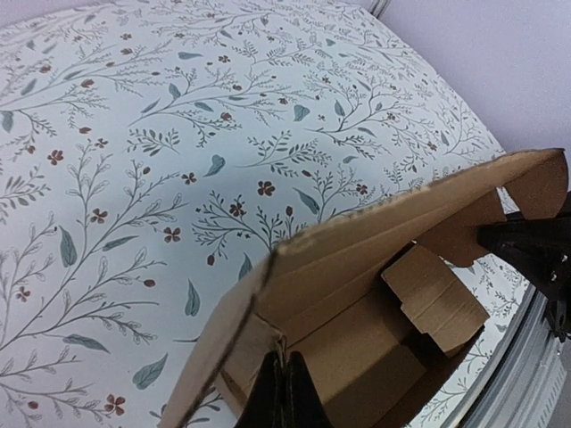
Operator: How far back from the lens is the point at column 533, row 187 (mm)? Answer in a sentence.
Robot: I'd estimate 141 millimeters.
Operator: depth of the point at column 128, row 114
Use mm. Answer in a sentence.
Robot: It's roughly 266 millimeters from the lens.
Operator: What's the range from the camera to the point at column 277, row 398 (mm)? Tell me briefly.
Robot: About 66 millimeters from the camera.
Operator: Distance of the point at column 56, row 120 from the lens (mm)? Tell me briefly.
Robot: Close to 236 millimeters.
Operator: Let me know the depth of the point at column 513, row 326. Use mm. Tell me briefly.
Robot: About 290 millimeters.
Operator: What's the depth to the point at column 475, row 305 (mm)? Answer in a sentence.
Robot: That's 195 millimeters.
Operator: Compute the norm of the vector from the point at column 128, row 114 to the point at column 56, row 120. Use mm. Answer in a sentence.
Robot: It's about 78 millimeters.
